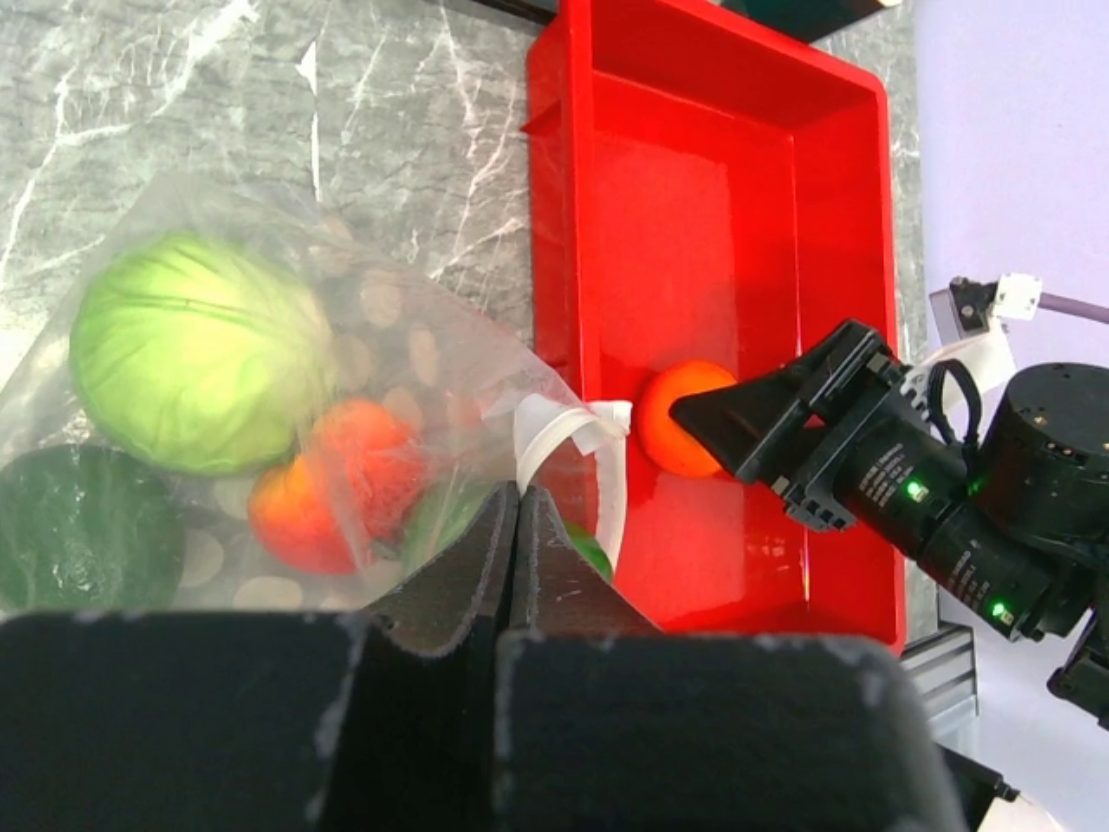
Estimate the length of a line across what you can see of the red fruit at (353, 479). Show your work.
True size ≈ 7.7 cm
Endpoints: (276, 557), (406, 427)
Apparent size = sqrt((406 - 276)^2 + (557 - 427)^2) = 184 px
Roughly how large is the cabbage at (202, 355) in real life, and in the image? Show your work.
True size ≈ 9.0 cm
Endpoints: (149, 462), (253, 254)
Apparent size = sqrt((253 - 149)^2 + (462 - 254)^2) = 233 px
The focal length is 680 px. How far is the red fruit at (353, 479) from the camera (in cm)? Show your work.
Depth = focal length * true size / apparent size = 680 * 7.7 / 184 = 28.5 cm
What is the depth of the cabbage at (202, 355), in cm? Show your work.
Depth = focal length * true size / apparent size = 680 * 9.0 / 233 = 26.3 cm
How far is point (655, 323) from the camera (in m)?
0.472
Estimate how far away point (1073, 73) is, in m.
0.608
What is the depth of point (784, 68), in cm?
46.1
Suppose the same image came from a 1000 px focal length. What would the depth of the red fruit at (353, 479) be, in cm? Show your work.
Depth = focal length * true size / apparent size = 1000 * 7.7 / 184 = 41.8 cm
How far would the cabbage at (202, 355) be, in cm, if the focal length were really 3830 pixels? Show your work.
Depth = focal length * true size / apparent size = 3830 * 9.0 / 233 = 147.9 cm
